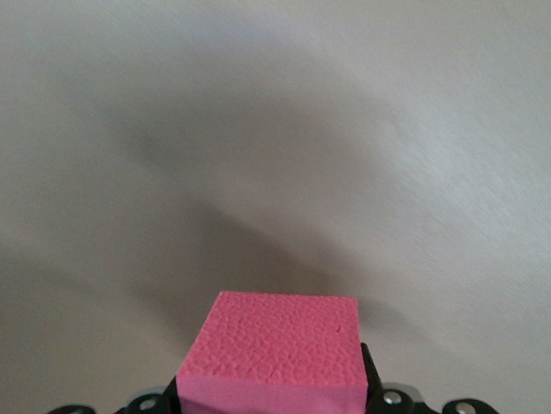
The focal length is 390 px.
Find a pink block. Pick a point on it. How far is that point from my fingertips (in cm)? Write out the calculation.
Where the fingertips would meet: pixel (281, 359), depth ≈ 16.4 cm
Pink block: pixel (271, 385), depth ≈ 11.8 cm
Ahead = object depth − fingertip depth = 11.8 − 16.4 = -4.6 cm
Right of the fingertips ≈ 0.0 cm
Down from the fingertips ≈ -0.9 cm
Total distance = √(ahead² + right² + down²) = √((-4.6)² + 0.0² + (-0.9)²) = 4.7 cm
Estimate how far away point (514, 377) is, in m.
0.19
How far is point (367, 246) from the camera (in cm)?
18.6
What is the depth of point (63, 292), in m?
0.20
